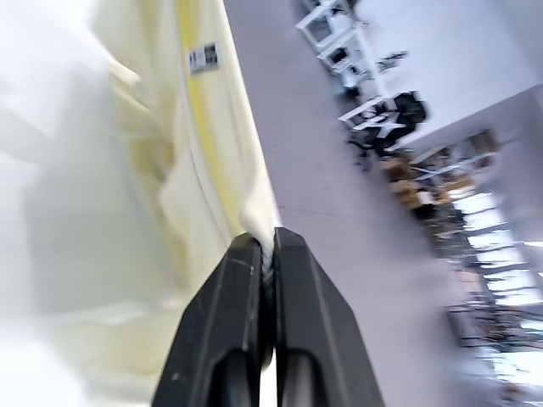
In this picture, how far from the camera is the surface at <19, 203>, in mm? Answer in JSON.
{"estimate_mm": 203}

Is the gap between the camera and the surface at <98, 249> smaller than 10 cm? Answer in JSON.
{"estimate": false}

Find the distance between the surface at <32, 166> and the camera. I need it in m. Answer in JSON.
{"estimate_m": 0.218}

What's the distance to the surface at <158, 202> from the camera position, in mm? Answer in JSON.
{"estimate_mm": 272}

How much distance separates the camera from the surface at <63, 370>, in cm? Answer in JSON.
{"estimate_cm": 19.0}

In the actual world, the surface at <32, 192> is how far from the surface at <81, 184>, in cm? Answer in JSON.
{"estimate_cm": 3.7}

